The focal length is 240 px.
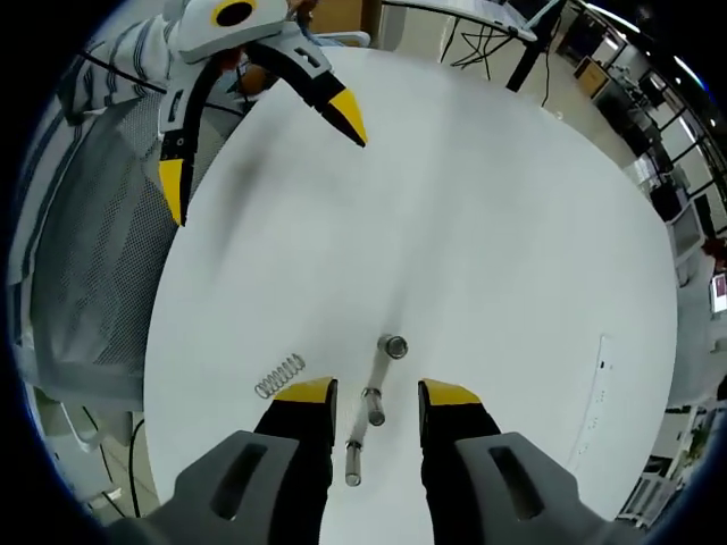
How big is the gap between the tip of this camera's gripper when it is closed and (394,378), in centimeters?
7.6

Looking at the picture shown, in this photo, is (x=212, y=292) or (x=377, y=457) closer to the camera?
(x=377, y=457)

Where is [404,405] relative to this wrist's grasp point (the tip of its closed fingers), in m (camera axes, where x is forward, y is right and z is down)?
(0.065, 0.024, 0.052)

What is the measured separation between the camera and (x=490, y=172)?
0.830 feet

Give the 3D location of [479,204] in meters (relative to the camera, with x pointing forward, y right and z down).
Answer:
(0.240, 0.118, -0.080)

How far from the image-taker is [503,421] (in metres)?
0.189

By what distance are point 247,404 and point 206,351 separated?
6.5 centimetres

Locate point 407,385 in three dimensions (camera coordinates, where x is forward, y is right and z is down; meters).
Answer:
(0.194, 0.030, 0.095)

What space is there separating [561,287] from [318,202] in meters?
0.296

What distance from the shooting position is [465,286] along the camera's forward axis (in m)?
0.218

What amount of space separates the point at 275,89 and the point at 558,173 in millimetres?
467

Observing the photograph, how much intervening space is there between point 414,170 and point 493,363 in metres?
0.217

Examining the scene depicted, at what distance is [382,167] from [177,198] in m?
0.200

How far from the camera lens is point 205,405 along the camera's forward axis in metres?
0.172

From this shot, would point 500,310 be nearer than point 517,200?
Yes

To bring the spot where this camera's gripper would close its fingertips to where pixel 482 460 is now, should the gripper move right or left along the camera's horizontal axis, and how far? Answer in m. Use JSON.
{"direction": "right", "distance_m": 0.026}

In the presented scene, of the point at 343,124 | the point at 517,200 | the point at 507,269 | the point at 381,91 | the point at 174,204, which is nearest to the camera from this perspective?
the point at 174,204

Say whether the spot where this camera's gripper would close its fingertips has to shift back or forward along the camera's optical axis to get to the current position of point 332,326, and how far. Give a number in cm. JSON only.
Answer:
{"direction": "forward", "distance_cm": 7.6}

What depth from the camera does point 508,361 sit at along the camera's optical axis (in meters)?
0.204

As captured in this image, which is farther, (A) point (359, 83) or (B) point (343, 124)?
(A) point (359, 83)

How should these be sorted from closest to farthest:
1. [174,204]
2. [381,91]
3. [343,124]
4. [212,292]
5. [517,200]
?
[174,204], [343,124], [212,292], [517,200], [381,91]

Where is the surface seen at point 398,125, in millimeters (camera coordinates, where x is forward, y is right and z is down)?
(258, 31, -191)

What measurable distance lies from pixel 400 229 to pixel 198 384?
0.258 meters

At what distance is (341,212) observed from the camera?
8.87 inches

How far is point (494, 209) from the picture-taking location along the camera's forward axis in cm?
24.0

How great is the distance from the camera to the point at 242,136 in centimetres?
24.3

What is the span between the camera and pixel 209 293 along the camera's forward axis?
199mm
